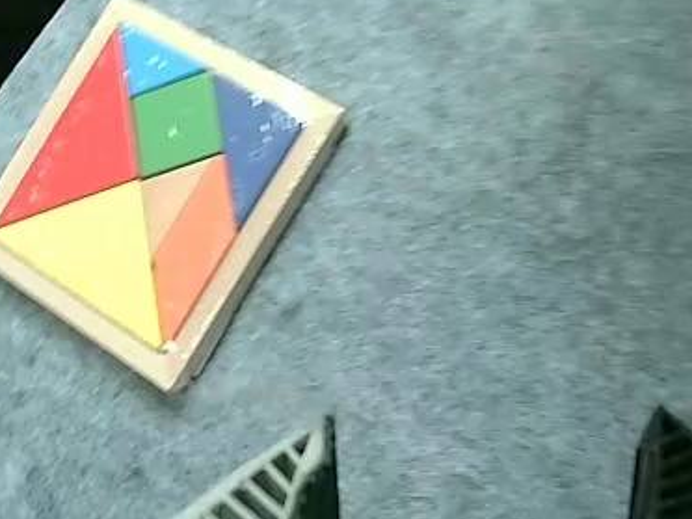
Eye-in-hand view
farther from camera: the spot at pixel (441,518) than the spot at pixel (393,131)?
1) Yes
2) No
2
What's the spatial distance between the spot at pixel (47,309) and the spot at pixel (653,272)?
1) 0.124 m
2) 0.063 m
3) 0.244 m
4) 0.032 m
3
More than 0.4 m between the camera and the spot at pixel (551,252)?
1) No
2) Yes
1
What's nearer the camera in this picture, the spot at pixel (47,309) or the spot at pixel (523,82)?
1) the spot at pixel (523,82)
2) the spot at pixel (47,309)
1
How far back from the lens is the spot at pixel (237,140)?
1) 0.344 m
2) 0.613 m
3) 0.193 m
1
